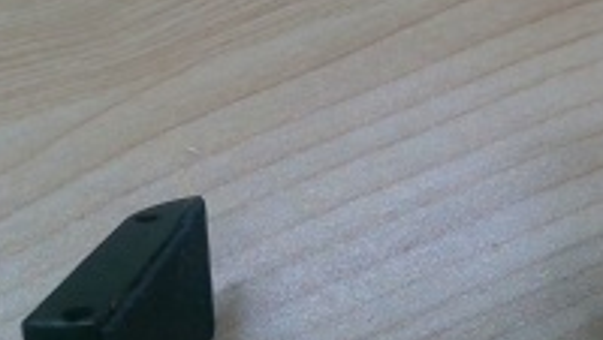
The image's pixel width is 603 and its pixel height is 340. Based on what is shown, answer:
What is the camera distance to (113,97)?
0.442 feet

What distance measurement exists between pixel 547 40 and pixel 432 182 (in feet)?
0.14

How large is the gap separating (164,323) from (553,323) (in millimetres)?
63

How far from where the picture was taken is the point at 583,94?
127mm

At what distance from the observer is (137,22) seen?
0.477 feet

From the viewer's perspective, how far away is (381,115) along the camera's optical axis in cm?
12.8

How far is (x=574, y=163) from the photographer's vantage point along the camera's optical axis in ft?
0.39

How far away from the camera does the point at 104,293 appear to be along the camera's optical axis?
0.231ft

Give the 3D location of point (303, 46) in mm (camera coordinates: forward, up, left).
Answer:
(139, 26, -1)

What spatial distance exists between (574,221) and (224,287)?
0.205 feet

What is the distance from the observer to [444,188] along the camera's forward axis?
0.12 meters

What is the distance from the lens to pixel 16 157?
0.422 feet

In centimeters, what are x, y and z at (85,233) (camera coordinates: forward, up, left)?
(11.9, -1.1, 3.8)

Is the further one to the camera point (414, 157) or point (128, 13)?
point (128, 13)

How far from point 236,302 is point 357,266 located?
0.02 meters

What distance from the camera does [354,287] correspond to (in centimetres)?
11.0

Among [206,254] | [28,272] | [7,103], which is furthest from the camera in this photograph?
[7,103]

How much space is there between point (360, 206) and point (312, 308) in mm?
21

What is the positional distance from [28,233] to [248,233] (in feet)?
0.13

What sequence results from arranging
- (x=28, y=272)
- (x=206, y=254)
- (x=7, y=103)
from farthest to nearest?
1. (x=7, y=103)
2. (x=28, y=272)
3. (x=206, y=254)

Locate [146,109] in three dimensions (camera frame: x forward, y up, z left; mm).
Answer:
(133, 12, 30)

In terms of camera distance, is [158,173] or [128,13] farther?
[128,13]

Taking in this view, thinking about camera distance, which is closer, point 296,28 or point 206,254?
point 206,254
